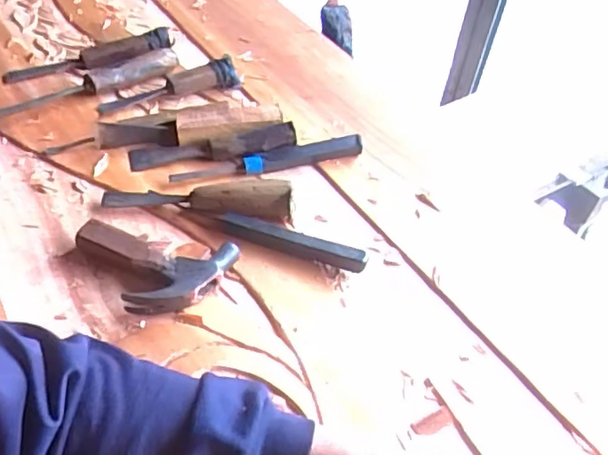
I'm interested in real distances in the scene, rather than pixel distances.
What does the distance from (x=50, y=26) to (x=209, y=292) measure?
0.566 metres

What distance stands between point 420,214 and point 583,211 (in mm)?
365

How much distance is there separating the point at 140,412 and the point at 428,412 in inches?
9.99

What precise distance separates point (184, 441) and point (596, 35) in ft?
6.129

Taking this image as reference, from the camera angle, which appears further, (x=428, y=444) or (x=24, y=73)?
(x=24, y=73)

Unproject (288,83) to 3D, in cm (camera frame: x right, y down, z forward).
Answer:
(-2.2, -20.5, 81.0)

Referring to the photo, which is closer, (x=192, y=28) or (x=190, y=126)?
(x=190, y=126)

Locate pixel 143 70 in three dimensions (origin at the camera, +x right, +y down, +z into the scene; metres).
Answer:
(-0.214, -0.209, 0.759)

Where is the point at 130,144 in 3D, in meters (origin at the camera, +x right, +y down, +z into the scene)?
(-0.205, -0.098, 0.673)

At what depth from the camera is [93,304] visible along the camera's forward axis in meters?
0.529

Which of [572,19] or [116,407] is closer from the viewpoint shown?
[116,407]

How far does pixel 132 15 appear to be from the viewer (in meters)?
0.893

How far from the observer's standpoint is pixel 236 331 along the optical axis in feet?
1.693

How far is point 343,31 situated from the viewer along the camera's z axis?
87.44 inches

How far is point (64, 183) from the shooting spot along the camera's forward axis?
634 millimetres

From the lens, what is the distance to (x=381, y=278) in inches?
22.44

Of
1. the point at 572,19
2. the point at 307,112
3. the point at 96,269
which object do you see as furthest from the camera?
the point at 572,19

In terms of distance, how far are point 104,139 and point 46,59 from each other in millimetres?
221

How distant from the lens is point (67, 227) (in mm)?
591

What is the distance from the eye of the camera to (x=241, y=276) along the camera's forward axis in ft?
1.828

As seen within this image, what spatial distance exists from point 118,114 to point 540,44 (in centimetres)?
141.4

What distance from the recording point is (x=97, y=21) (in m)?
0.877

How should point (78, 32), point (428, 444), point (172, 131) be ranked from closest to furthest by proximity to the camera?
1. point (428, 444)
2. point (172, 131)
3. point (78, 32)
